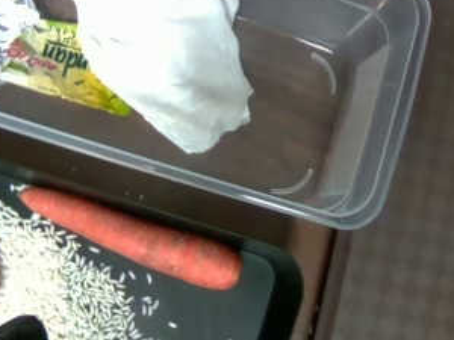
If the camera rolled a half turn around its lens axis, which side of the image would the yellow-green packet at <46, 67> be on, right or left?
right
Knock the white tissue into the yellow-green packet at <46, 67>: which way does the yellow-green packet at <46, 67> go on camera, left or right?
left
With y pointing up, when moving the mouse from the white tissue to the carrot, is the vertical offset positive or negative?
negative
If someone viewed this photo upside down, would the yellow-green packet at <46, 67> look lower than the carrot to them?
yes
